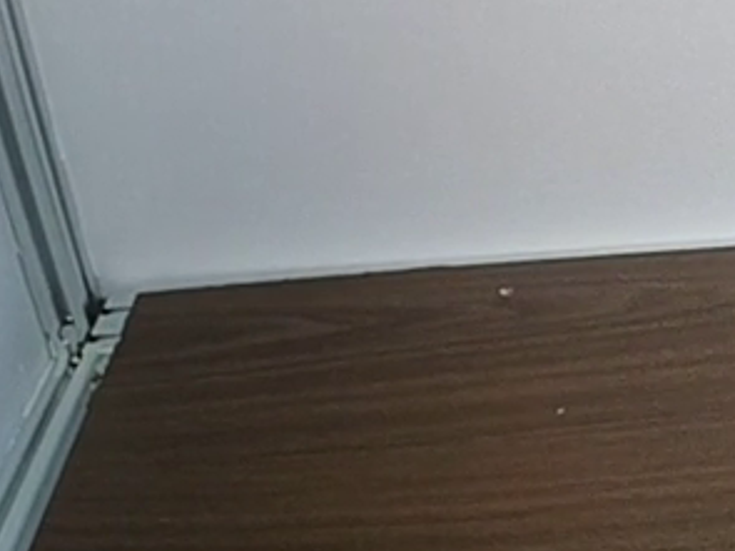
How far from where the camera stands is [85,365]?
410mm

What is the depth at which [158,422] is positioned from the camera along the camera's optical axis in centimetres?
35.8

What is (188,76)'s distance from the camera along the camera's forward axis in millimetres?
438

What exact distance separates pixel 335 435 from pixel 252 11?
224 mm

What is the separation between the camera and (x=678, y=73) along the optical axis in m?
0.43

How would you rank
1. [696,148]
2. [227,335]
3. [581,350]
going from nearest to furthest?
[581,350]
[227,335]
[696,148]

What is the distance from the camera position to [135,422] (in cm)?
35.9

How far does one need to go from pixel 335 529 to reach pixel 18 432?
203mm

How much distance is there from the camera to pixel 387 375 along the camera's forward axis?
37.5cm

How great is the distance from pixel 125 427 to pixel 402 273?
0.578 ft

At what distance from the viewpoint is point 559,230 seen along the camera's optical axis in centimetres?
47.3

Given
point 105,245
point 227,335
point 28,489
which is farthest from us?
point 105,245

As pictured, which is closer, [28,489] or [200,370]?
[28,489]

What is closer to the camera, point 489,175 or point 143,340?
point 143,340

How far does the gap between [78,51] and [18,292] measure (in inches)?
5.47

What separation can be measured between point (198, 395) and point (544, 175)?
225 mm

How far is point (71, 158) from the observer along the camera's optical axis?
0.46m

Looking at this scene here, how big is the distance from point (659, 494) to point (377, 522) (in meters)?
0.11

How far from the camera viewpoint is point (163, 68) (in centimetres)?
43.6

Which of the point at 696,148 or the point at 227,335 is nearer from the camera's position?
the point at 227,335

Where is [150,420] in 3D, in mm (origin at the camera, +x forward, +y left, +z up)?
(358, 95, -64)

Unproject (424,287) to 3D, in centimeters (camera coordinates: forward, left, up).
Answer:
(44.2, -3.0, -0.6)

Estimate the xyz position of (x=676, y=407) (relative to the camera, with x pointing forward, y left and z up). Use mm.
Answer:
(335, -131, -53)
